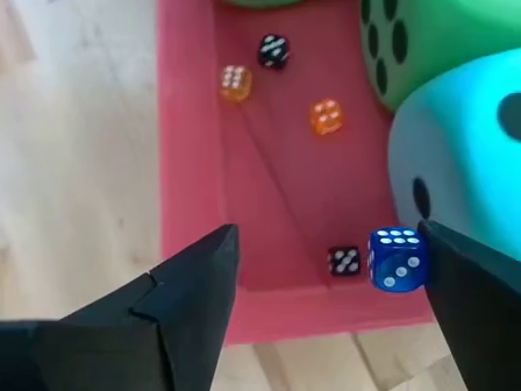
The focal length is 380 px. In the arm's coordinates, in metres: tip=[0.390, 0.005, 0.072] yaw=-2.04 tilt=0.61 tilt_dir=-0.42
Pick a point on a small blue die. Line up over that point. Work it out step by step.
Small blue die: pixel (398, 257)
Spot straight below the gripper: (328, 258)
Gap right in the image ≈ 0.016 m
Gap up in the image ≈ -0.004 m
Image right, in the arm's axes = (cos(yaw), sin(yaw)) = (cos(-2.04), sin(-2.04)) = (-0.452, -0.892)
Image up, in the arm's axes = (-sin(yaw), cos(yaw)) = (0.892, -0.452)
Move = gap right × image right + gap up × image up = 0.016 × (-0.452, -0.892) + (-0.004) × (0.892, -0.452) = (-0.011, -0.012) m
New position = tip + move = (0.390, 0.005) + (-0.011, -0.012) = (0.379, -0.007) m
Distance to move = √((-0.011)² + (-0.012)²) = 0.016 m
Lined up before moving (within 0.02 m)? 0.016 < 0.02, so yes
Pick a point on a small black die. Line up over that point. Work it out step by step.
Small black die: pixel (344, 261)
Spot straight below the gripper: (328, 258)
Gap right in the image ≈ 0.009 m
Gap up in the image ≈ -0.001 m
Image right, in the arm's axes = (cos(yaw), sin(yaw)) = (cos(-2.04), sin(-2.04)) = (-0.452, -0.892)
Image up, in the arm's axes = (-sin(yaw), cos(yaw)) = (0.892, -0.452)
Move = gap right × image right + gap up × image up = 0.009 × (-0.452, -0.892) + (-0.001) × (0.892, -0.452) = (-0.005, -0.008) m
New position = tip + move = (0.390, 0.005) + (-0.005, -0.008) = (0.385, -0.003) m
Distance to move = √((-0.005)² + (-0.008)²) = 0.009 m
Lined up before moving (within 0.02 m)? 0.009 < 0.02, so yes
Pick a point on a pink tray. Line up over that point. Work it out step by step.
Pink tray: pixel (278, 310)
Spot straight below the gripper: (328, 258)
Gap right in the image ≈ -0.024 m
Gap up in the image ≈ -0.024 m
Image right, in the arm's axes = (cos(yaw), sin(yaw)) = (cos(-2.04), sin(-2.04)) = (-0.452, -0.892)
Image up, in the arm's axes = (-sin(yaw), cos(yaw)) = (0.892, -0.452)
Move = gap right × image right + gap up × image up = -0.024 × (-0.452, -0.892) + (-0.024) × (0.892, -0.452) = (-0.011, 0.032) m
New position = tip + move = (0.390, 0.005) + (-0.011, 0.032) = (0.379, 0.037) m
Distance to move = √((-0.011)² + 0.032²) = 0.034 m
Lined up before moving (within 0.02 m)? 0.034 ≥ 0.02, so no
